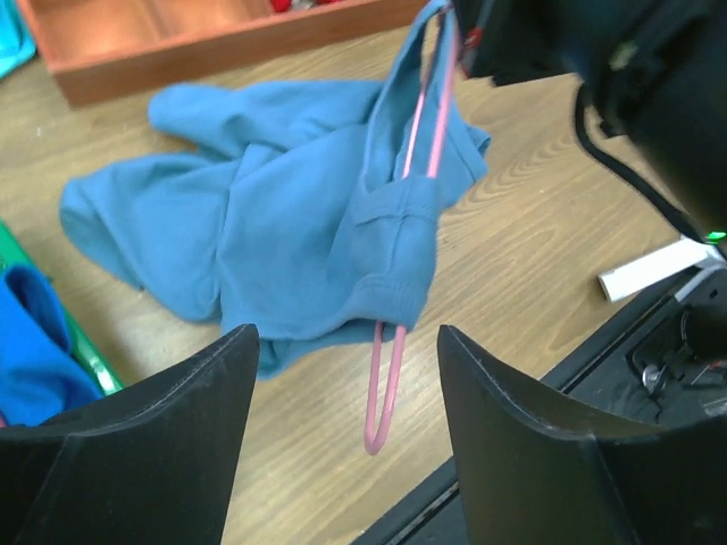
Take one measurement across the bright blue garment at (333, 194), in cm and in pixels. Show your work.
Real size ≈ 36.2 cm
Edges: (106, 268), (487, 144)
Size in pixels = sqrt((487 - 106)^2 + (268 - 144)^2) = 401 px
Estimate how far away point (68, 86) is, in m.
0.327
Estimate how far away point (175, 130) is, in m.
0.346
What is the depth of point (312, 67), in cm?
42.5
